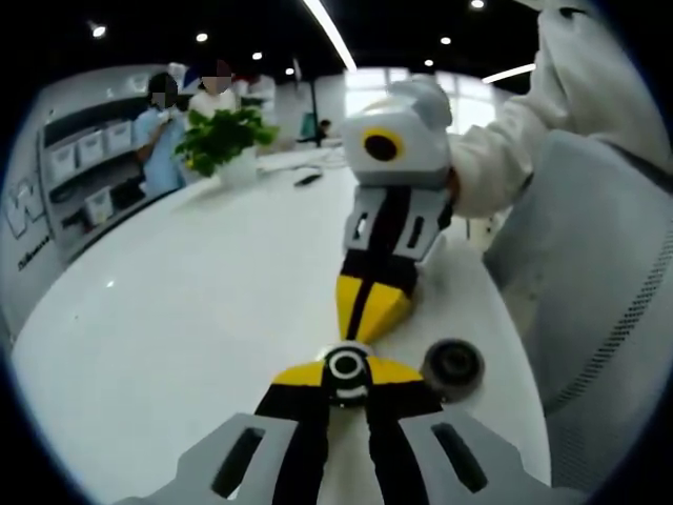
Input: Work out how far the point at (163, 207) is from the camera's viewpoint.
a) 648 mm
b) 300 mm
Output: a) 648 mm
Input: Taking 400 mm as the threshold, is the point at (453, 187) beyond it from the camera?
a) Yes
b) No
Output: b) No
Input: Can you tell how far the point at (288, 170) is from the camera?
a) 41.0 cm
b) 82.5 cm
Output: b) 82.5 cm
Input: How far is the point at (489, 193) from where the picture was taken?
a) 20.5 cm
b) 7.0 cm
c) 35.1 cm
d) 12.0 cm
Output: a) 20.5 cm
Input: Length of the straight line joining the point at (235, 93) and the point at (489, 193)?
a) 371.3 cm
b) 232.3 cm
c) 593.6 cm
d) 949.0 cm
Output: a) 371.3 cm
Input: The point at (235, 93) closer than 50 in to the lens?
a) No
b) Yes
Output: a) No
